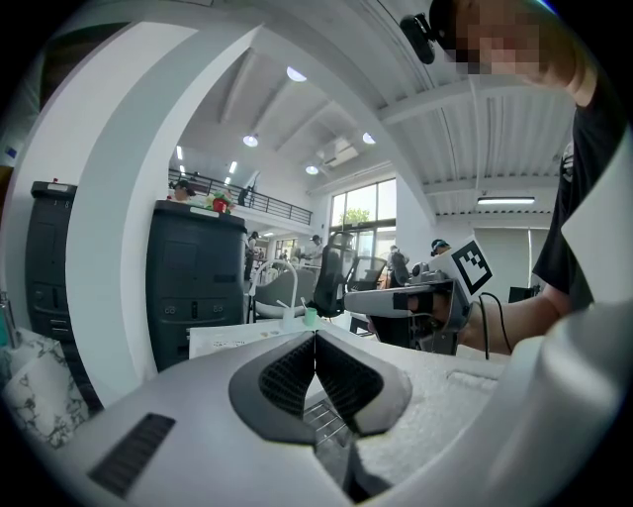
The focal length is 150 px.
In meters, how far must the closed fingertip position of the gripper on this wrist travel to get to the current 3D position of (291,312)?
0.663

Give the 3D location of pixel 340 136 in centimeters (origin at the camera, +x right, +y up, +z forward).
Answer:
(85.4, 395.6, 418.4)

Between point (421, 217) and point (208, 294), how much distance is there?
5.449 meters

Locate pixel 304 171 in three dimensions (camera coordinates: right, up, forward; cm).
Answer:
(-53.9, 405.8, 675.9)

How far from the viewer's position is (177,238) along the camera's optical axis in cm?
53.2

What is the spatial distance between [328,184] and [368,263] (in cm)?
597.0

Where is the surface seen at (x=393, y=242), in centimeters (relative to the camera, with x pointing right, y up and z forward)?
(290.3, 46.2, 518.0)

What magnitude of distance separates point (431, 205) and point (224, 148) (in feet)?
23.137

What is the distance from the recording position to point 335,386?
80mm

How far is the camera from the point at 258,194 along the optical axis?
5976 mm

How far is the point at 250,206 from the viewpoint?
19.353ft

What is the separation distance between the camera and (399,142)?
1586mm

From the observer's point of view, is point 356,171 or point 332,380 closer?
point 332,380

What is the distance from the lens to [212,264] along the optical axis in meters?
0.650

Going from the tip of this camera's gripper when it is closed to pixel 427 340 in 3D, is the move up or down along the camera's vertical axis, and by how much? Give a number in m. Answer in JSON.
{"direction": "down", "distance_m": 0.053}

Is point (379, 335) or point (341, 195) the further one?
point (341, 195)

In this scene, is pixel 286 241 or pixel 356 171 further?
pixel 286 241

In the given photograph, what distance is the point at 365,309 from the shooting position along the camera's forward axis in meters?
0.151

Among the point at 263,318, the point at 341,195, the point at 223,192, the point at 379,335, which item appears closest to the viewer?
the point at 379,335

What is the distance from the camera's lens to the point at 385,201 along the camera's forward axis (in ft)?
17.821

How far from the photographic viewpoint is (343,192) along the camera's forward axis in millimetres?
6978

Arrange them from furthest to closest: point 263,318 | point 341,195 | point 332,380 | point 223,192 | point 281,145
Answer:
point 341,195, point 281,145, point 263,318, point 223,192, point 332,380

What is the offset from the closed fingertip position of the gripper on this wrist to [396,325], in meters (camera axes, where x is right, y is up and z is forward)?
(0.099, -0.040, 0.063)

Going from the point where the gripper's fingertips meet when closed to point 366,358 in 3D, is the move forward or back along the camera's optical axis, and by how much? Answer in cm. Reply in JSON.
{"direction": "back", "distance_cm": 4.5}

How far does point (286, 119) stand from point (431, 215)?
5132 mm

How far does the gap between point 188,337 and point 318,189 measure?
7.577 metres

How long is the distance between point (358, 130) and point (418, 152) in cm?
305.5
